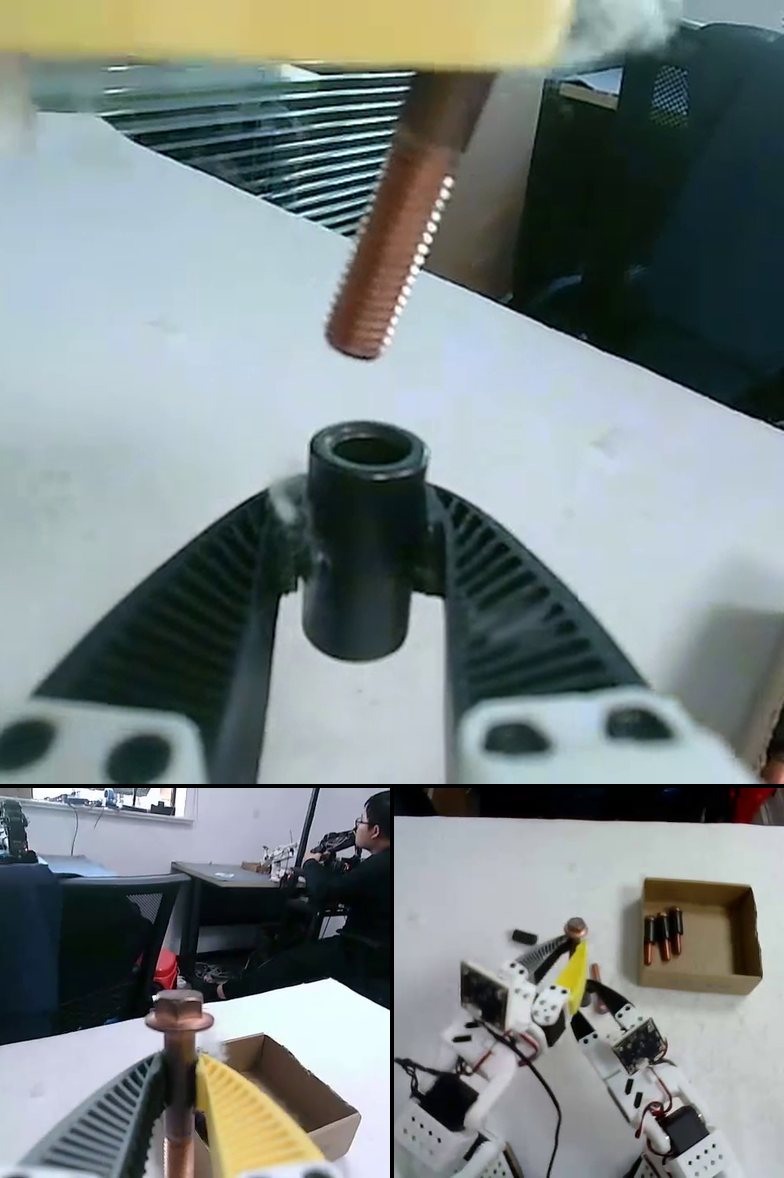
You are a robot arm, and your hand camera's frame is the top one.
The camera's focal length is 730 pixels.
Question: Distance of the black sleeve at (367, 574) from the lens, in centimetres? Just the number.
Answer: 12.0

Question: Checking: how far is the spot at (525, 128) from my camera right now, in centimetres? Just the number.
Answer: 130.2

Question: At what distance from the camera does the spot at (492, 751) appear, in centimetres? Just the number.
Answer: 7.4

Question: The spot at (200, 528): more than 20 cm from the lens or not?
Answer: yes

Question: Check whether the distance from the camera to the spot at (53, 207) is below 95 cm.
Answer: yes

